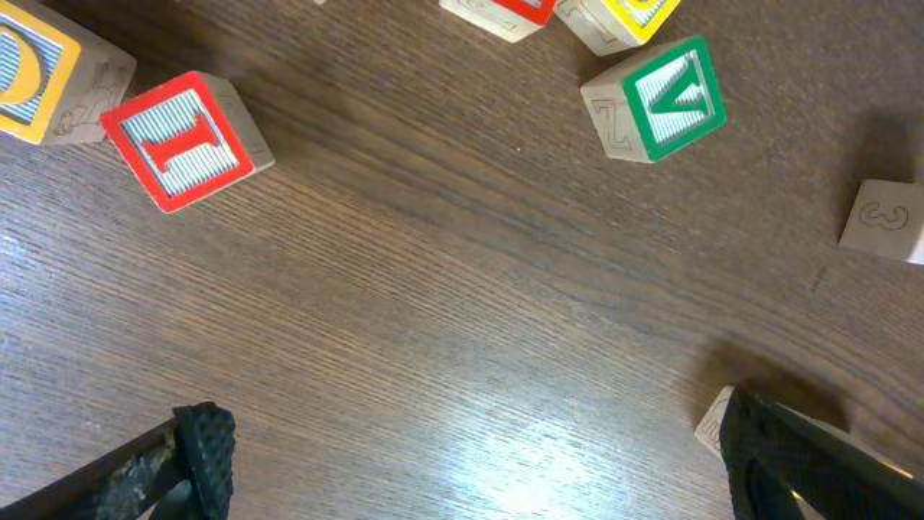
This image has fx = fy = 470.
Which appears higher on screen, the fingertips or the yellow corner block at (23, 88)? The yellow corner block at (23, 88)
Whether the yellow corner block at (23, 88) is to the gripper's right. Nope
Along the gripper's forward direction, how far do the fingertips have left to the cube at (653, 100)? About 0.085 m
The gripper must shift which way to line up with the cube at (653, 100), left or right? Right
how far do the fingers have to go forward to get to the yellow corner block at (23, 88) About 0.054 m
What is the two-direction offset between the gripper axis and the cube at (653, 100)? Right: 0.061 m; up: 0.053 m
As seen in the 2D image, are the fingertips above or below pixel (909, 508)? Above
